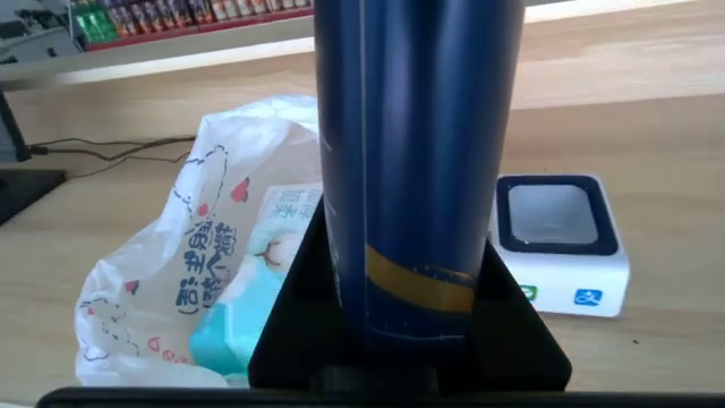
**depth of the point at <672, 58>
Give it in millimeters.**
505

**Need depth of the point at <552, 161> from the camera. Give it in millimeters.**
489

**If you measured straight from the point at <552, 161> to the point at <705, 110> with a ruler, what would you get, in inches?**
8.8

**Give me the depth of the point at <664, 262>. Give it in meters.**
0.340

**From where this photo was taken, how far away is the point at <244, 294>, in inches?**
10.8

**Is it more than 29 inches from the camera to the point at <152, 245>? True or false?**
false

